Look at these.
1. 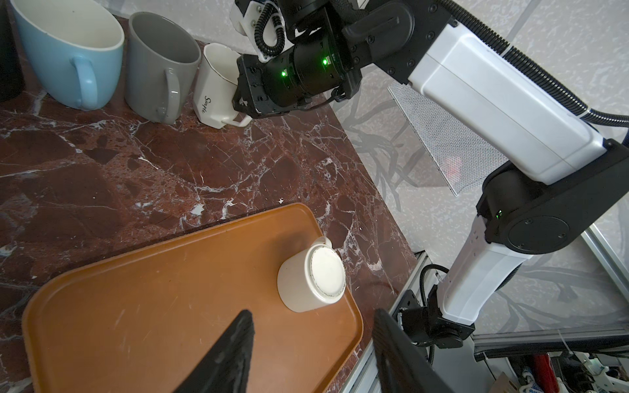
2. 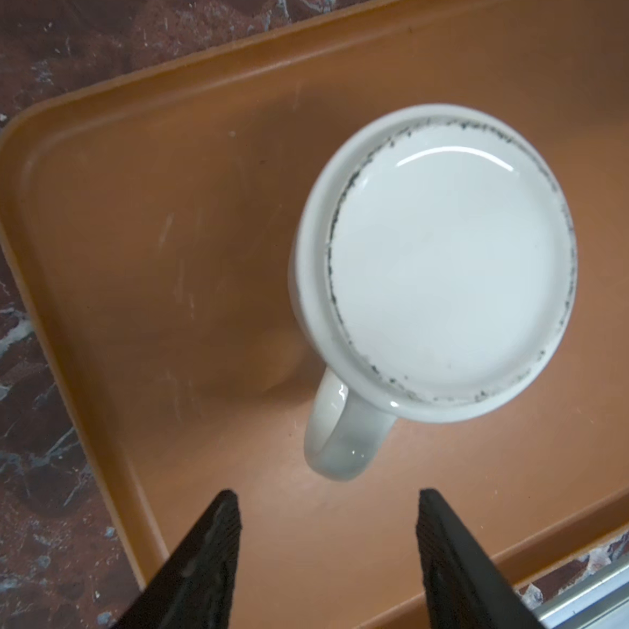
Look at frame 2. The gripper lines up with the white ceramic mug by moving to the right.
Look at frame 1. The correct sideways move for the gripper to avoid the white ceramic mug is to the right.
